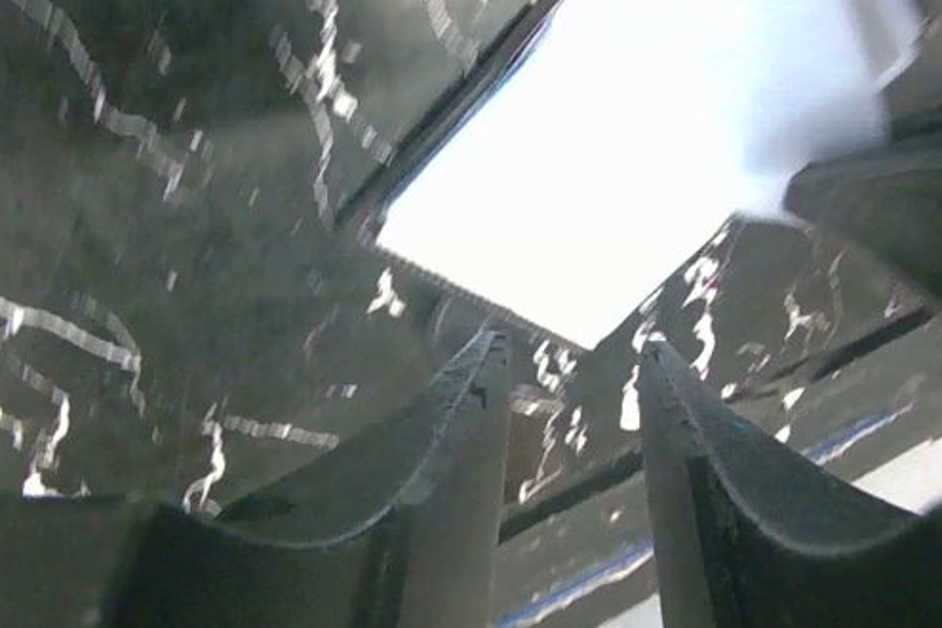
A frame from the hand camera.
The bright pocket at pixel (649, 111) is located 9.3 cm from the end effector's fingertips.
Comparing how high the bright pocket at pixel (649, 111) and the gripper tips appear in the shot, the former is higher.
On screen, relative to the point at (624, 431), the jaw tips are higher.
